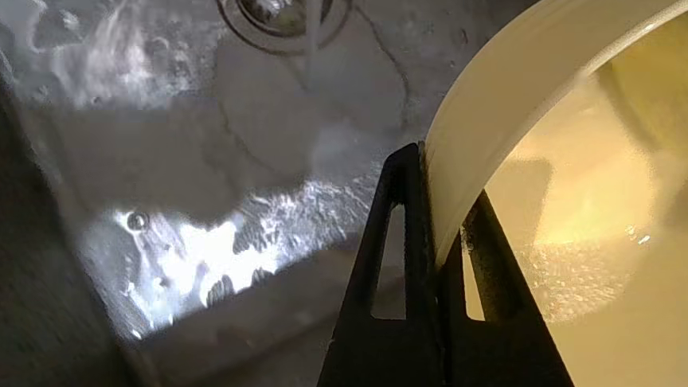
(1) Depth to pixel (80, 361), please.
Solution: About 35.0cm from the camera.
(2) How far back from the lens is pixel (71, 148)?
Solution: Looks like 44.9cm.
(3) Say whether pixel (134, 258) is located less than 80cm from the camera that shot this. Reply YES or NO.
Solution: YES
(4) Work out how far pixel (494, 119) is from the camera's viewpoint.
Solution: 10.2cm.
(5) How far back from the lens is the yellow bowl seen at (656, 227)?
Solution: Close to 16.9cm.
(6) Pixel (44, 221) — depth?
Solution: It's roughly 39.0cm from the lens.
